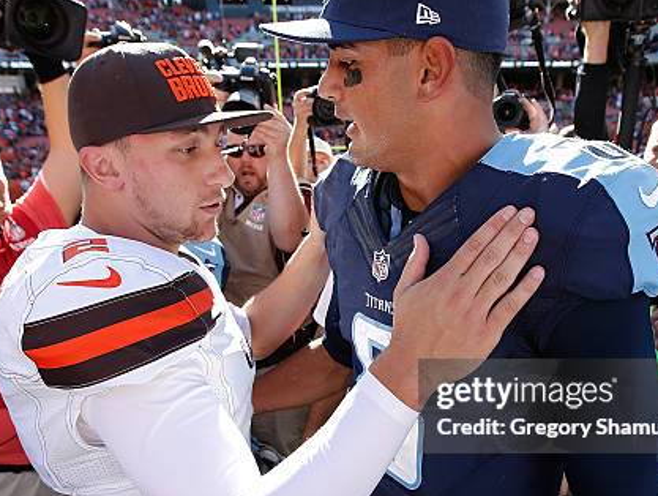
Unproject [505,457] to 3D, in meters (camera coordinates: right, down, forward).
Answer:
(0.38, 0.45, 1.23)

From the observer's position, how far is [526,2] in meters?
2.95

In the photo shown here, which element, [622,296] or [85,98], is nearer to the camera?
[622,296]

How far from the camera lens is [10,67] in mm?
29363

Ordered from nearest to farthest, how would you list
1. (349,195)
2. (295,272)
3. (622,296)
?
1. (622,296)
2. (349,195)
3. (295,272)

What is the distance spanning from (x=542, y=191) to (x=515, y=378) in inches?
14.9

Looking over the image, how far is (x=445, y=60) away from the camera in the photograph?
1.22 metres

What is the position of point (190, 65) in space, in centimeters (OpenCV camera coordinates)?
(-34, -45, 148)

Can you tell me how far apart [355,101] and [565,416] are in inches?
30.6

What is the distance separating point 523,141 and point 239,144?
7.99 ft

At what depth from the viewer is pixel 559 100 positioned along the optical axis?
1219 inches

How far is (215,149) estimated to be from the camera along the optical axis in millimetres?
1456

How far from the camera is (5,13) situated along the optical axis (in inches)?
81.8

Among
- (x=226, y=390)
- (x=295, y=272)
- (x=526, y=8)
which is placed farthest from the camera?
(x=526, y=8)

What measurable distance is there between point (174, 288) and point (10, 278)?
36 centimetres

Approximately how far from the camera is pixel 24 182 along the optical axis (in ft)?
69.2

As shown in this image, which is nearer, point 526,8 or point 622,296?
point 622,296

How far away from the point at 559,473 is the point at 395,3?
1080 millimetres

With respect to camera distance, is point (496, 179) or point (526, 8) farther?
point (526, 8)

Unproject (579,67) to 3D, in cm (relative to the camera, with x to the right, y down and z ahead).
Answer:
(106, -76, 253)

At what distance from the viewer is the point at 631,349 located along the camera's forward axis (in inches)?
39.7

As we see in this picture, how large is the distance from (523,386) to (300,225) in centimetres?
191

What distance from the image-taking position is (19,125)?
27.4m
